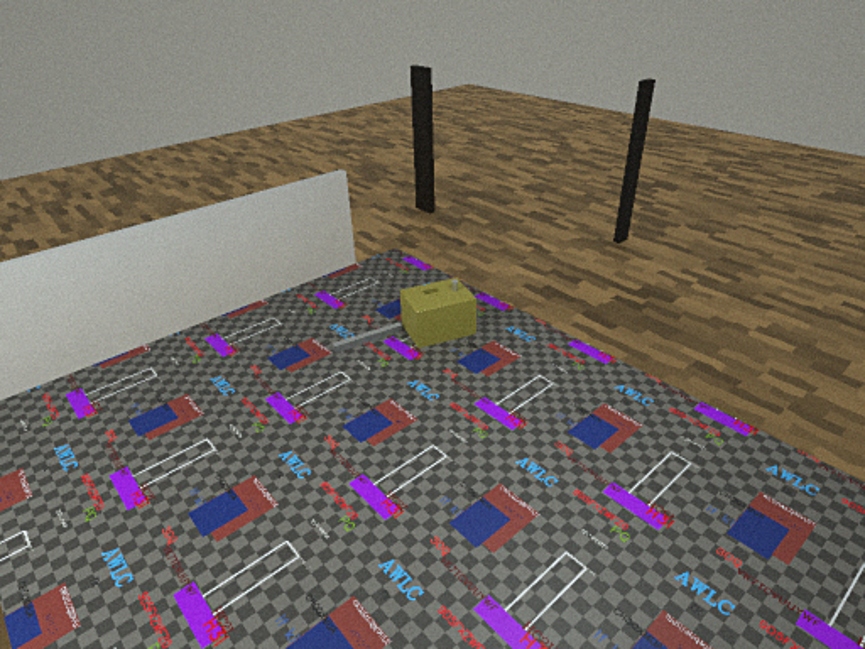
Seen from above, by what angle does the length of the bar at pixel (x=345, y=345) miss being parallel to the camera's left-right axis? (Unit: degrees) 29 deg
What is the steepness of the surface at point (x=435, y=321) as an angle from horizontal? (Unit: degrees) 90 deg
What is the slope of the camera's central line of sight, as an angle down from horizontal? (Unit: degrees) 33 deg
